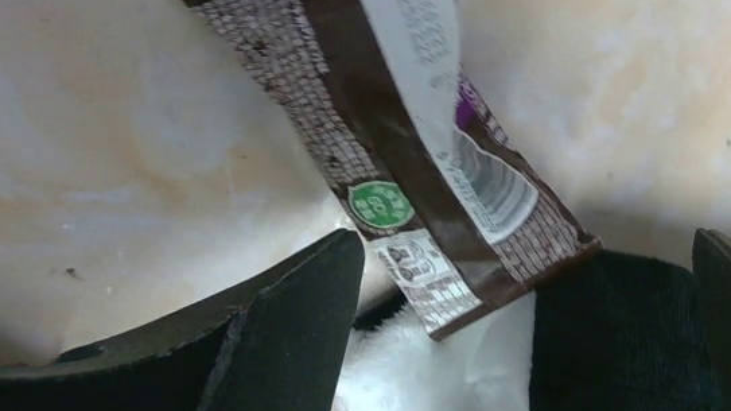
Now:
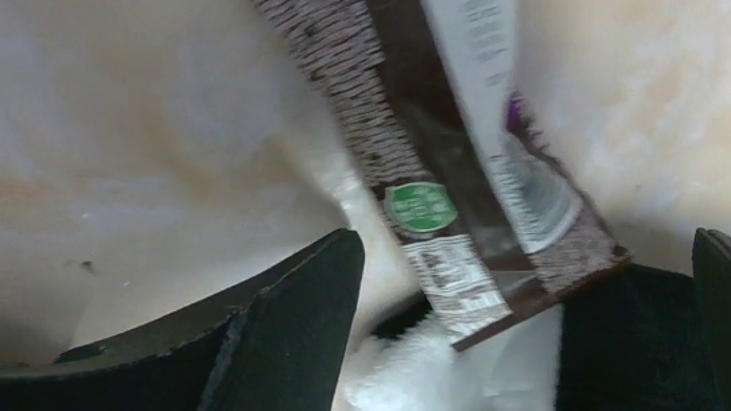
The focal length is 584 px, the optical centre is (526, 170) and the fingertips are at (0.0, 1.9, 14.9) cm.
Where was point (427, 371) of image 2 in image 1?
[405, 360]
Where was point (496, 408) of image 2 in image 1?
[478, 394]
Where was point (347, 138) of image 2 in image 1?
[306, 142]
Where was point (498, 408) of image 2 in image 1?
[480, 394]
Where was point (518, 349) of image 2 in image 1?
[495, 336]
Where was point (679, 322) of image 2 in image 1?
[649, 306]
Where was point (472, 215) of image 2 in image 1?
[429, 210]
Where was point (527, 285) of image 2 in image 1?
[493, 274]
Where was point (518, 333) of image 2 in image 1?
[495, 321]
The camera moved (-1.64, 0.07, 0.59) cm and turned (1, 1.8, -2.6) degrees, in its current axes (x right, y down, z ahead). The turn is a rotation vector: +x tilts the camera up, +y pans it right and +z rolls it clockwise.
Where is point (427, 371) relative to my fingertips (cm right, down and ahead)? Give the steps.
Match in image 1: (405, 360)
Lens distortion: small
Corrected for the turn = (405, 360) rotated by (-1, -1.8, 2.6) degrees = (376, 367)
Parallax in x = 376 - 427 = -51 px
Pixels from centre = 376 - 526 = -150 px
Depth = (focal length * move right - pixels from centre * move ahead) / parallax = (584 * (-1.64) - (-150) * 0.59) / (-51) = (-957.76 - (-88.5)) / (-51) = -869.26 / (-51) = 17.0 cm
Right of the camera = (x - centre x) * depth / focal length = (427 - 526) * 17.0 / 584 = -2.9 cm
Down from the camera = (y - centre y) * depth / focal length = (371 - 170) * 17.0 / 584 = 5.9 cm
From the fingertips = (right, down, depth) - fingertips = (-2.9, 5.9, 17.0) - (0.0, 1.9, 14.9) = (-2.9, 4.0, 2.1) cm
Between the fingers? no
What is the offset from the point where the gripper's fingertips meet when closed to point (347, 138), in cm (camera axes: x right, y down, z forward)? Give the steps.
Match in image 1: (306, 142)
Lens distortion: small
Corrected for the turn = (306, 142) rotated by (-1, -1.8, 2.6) degrees = (286, 141)
Parallax in x = 286 - 347 = -61 px
Pixels from centre = 286 - 526 = -240 px
Depth = (focal length * move right - pixels from centre * move ahead) / parallax = (584 * (-1.64) - (-240) * 0.59) / (-61) = (-957.76 - (-141.6)) / (-61) = -816.16 / (-61) = 13.4 cm
Right of the camera = (x - centre x) * depth / focal length = (347 - 526) * 13.4 / 584 = -4.1 cm
Down from the camera = (y - centre y) * depth / focal length = (138 - 170) * 13.4 / 584 = -0.7 cm
From the fingertips = (right, down, depth) - fingertips = (-4.1, -0.7, 13.4) - (0.0, 1.9, 14.9) = (-4.1, -2.6, -1.5) cm
Between the fingers? no
